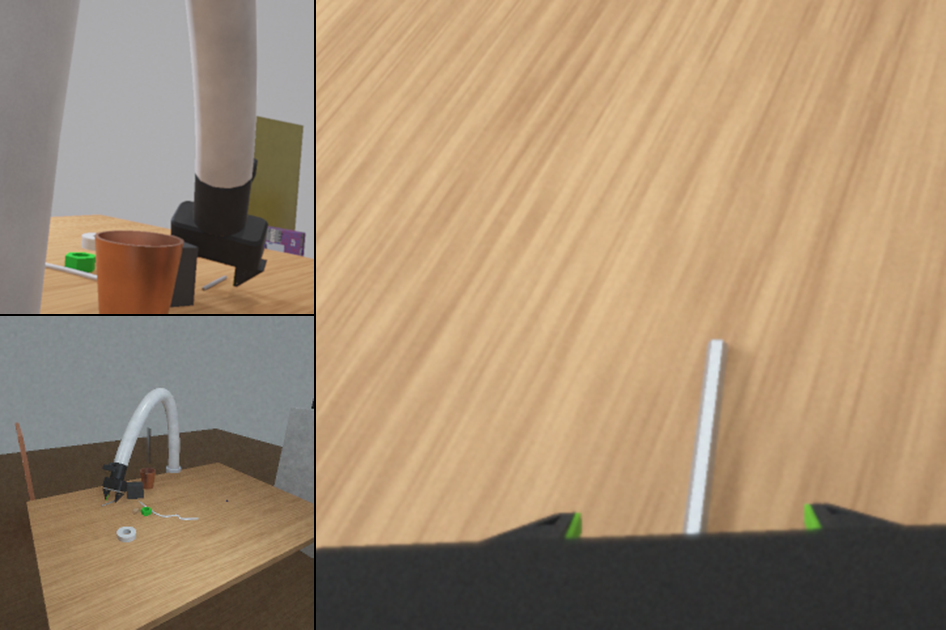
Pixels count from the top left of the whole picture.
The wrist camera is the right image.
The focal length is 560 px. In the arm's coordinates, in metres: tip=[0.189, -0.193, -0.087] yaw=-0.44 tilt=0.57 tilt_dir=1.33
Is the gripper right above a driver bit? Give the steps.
Driver bit: pixel (705, 439)
Where the gripper would land: (695, 518)
Offset right in the image ~ 0.004 m
Offset up in the image ~ 0.018 m
Image right, in the arm's axes = (cos(yaw), sin(yaw)) = (cos(-0.44), sin(-0.44)) = (0.905, -0.426)
Image up, in the arm's axes = (-sin(yaw), cos(yaw)) = (0.426, 0.905)
Move = offset right * image right + offset up * image up = 0.004 * (0.905, -0.426) + 0.018 * (0.426, 0.905) = (0.011, 0.015) m
New position = tip + move = (0.189, -0.193) + (0.011, 0.015) = (0.200, -0.178) m
Distance to move = sqrt(0.011**2 + 0.015**2) = 0.019 m
Lined up (within 0.02 m)? 0.019 < 0.02, so yes
